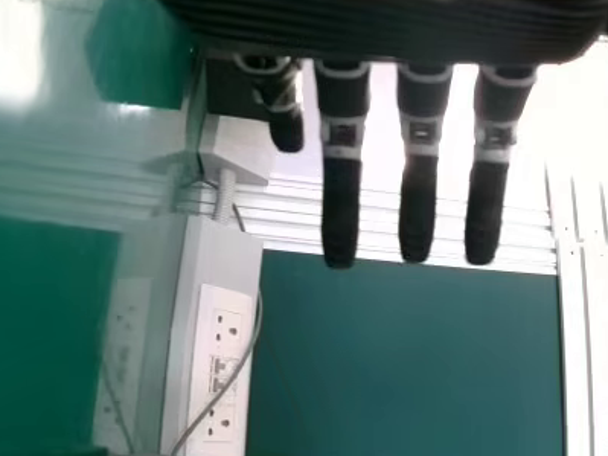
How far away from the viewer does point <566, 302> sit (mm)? approx. 816mm
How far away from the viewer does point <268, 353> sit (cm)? approx. 73.9cm
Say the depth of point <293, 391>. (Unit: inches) approx. 28.6in
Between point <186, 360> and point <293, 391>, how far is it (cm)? approx. 15.5cm
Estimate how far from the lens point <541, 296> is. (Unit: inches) approx. 32.2in
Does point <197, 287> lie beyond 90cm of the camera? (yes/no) no
